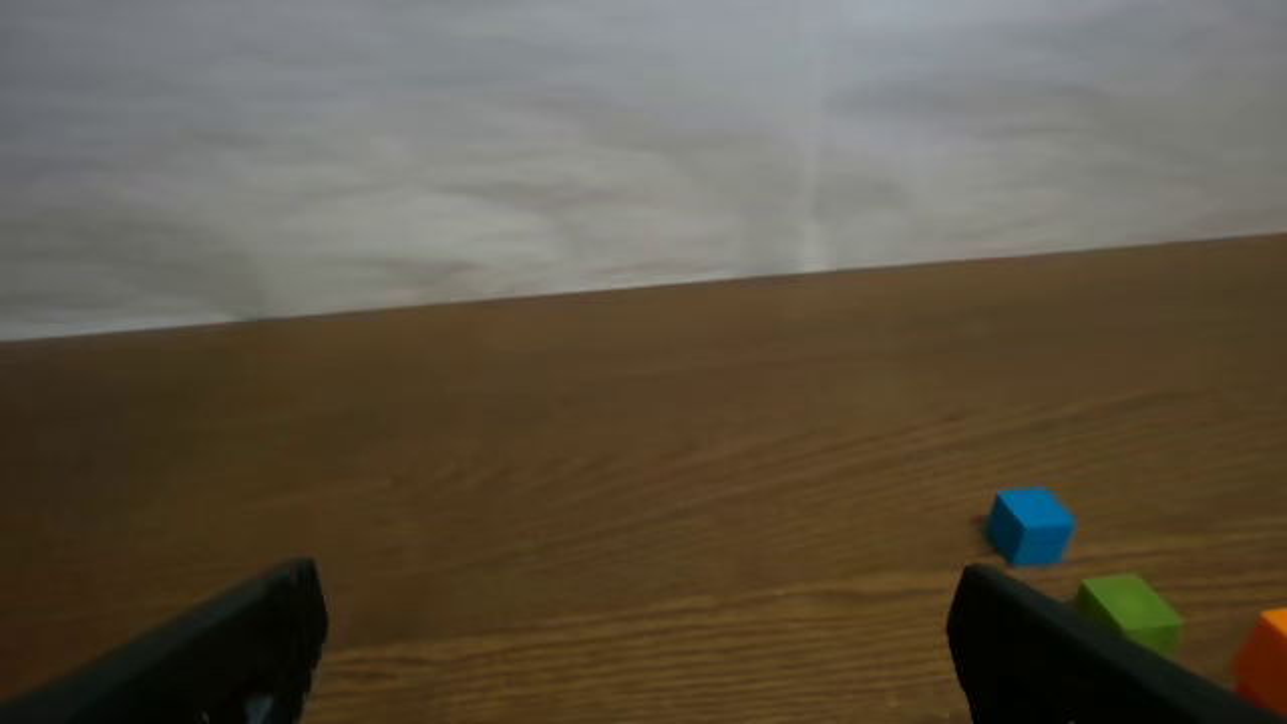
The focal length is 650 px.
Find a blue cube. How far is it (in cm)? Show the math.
Pixel: (1030, 521)
Edge pixels: (1031, 489), (1031, 564)
Apparent size = 564 − 489 = 75 px
True size ≈ 3.6 cm
Distance = focal length × true size / apparent size = 650 × 3.6 / 75 = 31.2 cm
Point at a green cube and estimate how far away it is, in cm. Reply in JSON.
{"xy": [1119, 602], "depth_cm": 27.1}
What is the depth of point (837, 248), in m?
0.657
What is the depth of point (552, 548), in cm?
34.4
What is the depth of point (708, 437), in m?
0.424
